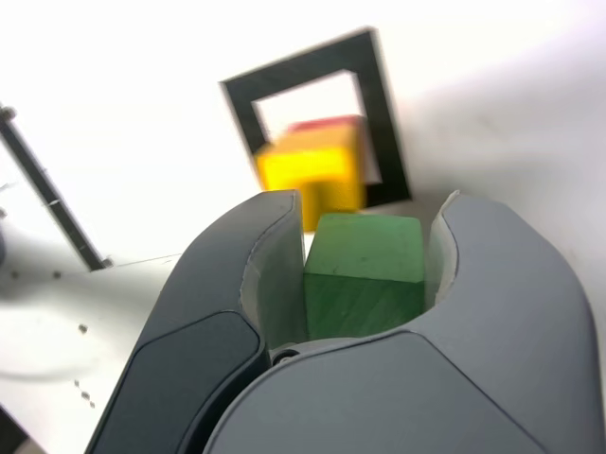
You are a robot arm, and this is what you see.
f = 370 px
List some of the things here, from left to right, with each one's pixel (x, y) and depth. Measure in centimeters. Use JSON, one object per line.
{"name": "black metal bar", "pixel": [26, 160], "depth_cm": 28.9}
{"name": "yellow cube", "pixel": [322, 160], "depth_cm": 15.5}
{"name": "black square frame", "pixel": [355, 53], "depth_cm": 20.7}

